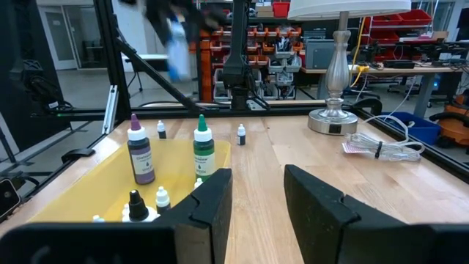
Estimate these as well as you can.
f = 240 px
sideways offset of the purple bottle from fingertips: left 16 centimetres
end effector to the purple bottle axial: 25 centimetres
